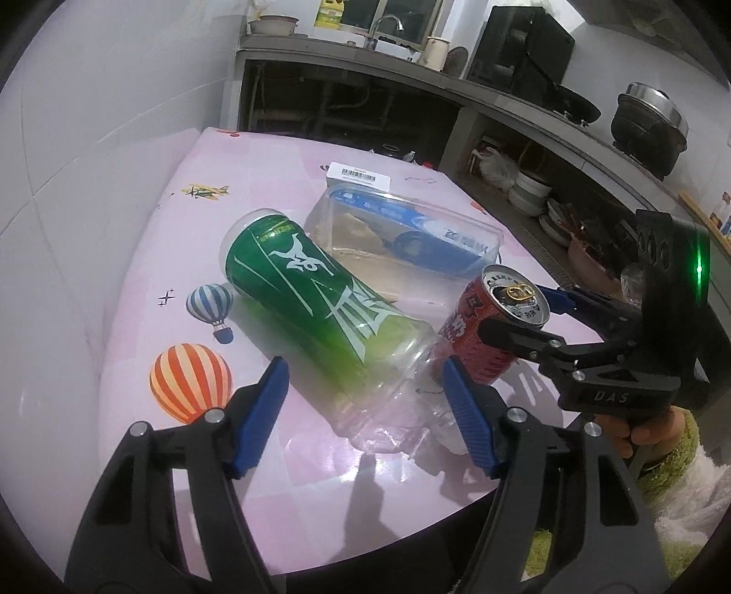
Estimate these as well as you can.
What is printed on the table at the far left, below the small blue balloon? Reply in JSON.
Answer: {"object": "orange-and-white striped hot air balloon"}
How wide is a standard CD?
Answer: About 12 centimetres
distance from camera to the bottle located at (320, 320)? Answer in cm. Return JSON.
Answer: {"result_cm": 15.2}
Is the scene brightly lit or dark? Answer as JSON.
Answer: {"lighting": "bright"}
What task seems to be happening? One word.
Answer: Grasping
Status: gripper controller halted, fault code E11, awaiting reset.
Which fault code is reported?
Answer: The reported fault code is E11.
